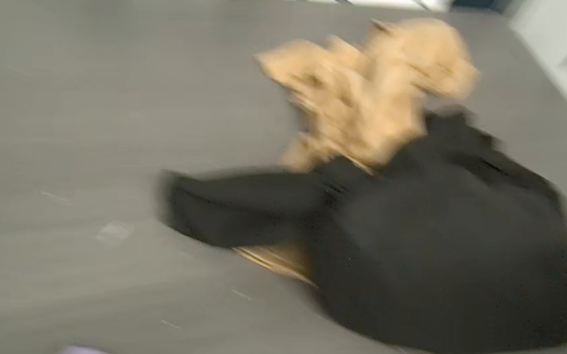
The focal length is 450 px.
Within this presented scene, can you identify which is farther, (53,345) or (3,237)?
(3,237)

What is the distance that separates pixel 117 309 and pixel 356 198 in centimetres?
19.2

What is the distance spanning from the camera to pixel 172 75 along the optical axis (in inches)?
19.63

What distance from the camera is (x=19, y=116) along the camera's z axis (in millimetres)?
412

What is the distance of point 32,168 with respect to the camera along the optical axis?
383 mm

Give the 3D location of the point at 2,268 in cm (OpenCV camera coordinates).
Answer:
(-20.5, 6.4, 32.5)

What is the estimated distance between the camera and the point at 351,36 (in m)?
0.648

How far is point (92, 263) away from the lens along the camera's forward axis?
0.345 meters

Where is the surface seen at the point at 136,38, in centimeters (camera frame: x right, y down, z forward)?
(-16.2, -13.9, 52.0)

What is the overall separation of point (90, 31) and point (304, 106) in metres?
0.241

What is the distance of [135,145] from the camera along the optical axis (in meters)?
0.427

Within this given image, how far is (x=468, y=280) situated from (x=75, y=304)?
11.30 inches

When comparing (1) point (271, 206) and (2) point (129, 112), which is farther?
(2) point (129, 112)

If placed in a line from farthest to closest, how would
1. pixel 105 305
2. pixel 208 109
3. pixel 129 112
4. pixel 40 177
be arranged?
pixel 208 109
pixel 129 112
pixel 40 177
pixel 105 305

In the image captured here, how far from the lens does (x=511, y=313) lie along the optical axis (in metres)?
0.330

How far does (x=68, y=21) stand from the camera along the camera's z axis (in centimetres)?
50.7

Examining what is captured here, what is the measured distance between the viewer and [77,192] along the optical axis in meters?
0.381

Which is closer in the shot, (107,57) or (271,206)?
(271,206)

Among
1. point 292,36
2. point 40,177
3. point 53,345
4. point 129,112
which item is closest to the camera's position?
point 53,345

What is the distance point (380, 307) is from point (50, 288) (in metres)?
0.243

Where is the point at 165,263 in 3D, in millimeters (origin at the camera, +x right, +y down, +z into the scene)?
(-96, 67, 361)

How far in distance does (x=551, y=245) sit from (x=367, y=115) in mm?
195

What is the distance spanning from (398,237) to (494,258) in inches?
3.17
